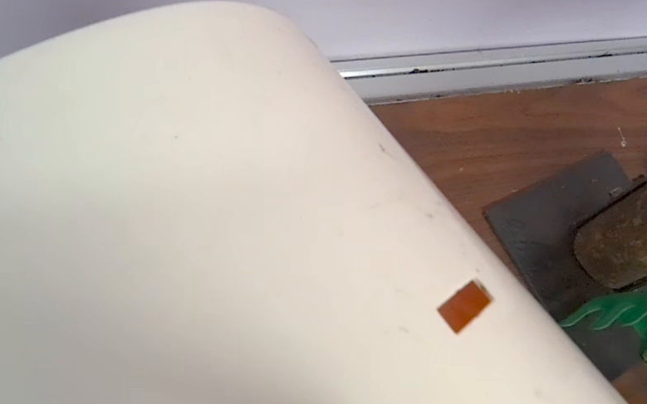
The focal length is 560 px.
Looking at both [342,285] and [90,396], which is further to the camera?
[342,285]

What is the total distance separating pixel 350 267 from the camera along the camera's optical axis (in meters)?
0.14

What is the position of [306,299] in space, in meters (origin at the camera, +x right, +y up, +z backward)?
(-0.004, -0.021, -0.129)

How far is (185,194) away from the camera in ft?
0.45

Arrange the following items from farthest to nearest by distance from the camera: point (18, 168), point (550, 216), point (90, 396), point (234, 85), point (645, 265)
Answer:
point (550, 216) > point (645, 265) > point (234, 85) > point (18, 168) > point (90, 396)

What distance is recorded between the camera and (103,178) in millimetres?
136

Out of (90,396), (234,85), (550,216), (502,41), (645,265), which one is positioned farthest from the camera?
(502,41)

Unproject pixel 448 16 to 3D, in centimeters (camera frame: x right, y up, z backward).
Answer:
(9.8, 13.6, -44.2)

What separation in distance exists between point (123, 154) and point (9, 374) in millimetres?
53

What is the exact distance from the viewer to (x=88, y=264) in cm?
12.5

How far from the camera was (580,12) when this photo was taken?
0.48 meters

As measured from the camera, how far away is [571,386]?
137 mm

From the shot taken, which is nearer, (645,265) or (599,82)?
(645,265)

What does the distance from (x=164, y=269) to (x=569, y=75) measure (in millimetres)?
480

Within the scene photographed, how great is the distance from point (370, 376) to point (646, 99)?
20.24 inches

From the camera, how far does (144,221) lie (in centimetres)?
13.3

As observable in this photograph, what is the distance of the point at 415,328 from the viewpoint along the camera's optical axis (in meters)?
0.13

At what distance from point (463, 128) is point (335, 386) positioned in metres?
0.38

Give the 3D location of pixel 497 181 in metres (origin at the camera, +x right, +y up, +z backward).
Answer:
(0.139, 0.014, -0.451)

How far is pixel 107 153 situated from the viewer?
139 mm

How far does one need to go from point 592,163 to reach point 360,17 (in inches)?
9.09

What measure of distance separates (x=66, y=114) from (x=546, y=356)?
0.438 ft

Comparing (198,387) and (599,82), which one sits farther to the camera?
(599,82)
